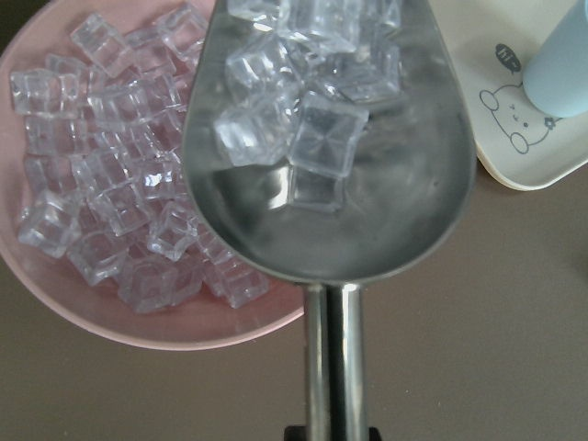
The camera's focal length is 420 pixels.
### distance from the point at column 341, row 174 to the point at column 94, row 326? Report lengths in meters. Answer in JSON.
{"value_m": 0.133}

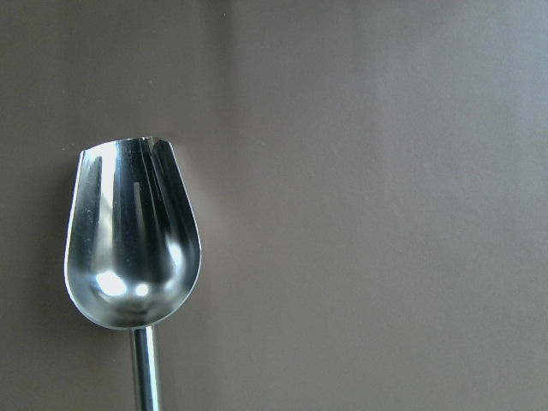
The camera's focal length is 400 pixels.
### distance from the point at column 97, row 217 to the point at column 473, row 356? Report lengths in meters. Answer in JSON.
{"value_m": 0.318}

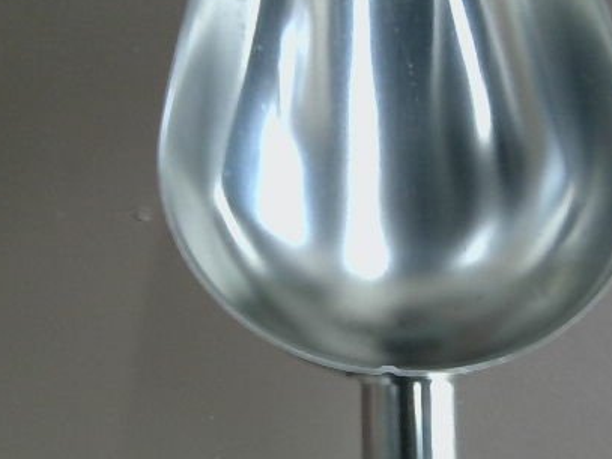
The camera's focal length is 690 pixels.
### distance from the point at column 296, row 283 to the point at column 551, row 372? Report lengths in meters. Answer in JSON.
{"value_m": 0.211}

